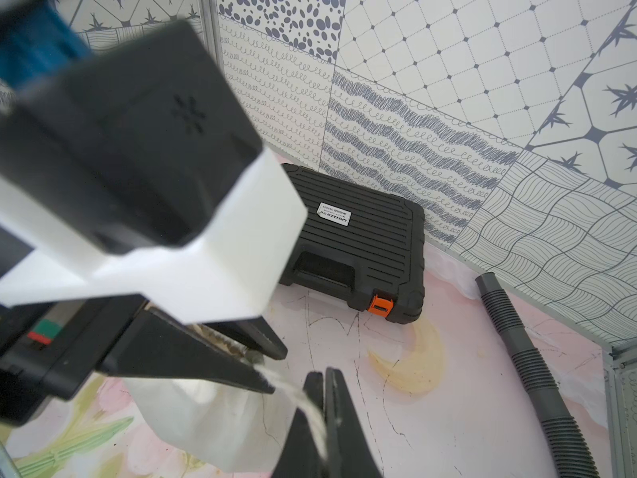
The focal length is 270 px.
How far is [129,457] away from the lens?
356 mm

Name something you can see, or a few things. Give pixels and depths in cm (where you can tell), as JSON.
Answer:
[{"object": "black case", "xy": [356, 247], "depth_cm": 52.2}, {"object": "thin white cord", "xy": [306, 403]}]

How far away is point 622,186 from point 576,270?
180 millimetres

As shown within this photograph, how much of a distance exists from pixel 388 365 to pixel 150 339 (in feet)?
1.477

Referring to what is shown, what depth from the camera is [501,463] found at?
1.336ft

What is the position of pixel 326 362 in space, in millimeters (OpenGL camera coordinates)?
(14, -195, -461)

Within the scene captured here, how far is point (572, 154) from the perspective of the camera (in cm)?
44.0

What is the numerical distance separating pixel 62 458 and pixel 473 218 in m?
0.781

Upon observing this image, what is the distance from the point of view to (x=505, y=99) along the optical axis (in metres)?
0.451

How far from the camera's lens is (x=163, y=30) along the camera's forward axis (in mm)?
41

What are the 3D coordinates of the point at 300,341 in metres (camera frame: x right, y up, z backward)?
(-0.032, -0.168, -0.476)

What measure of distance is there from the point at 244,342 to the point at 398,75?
0.561 m

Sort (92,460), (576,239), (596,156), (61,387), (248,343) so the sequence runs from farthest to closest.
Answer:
1. (576,239)
2. (596,156)
3. (92,460)
4. (248,343)
5. (61,387)

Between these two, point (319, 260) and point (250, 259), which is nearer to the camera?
point (250, 259)

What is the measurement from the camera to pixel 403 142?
59.6 centimetres

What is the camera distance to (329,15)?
0.544 m

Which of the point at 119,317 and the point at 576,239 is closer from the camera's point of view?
the point at 119,317

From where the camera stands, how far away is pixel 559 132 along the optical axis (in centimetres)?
43.4
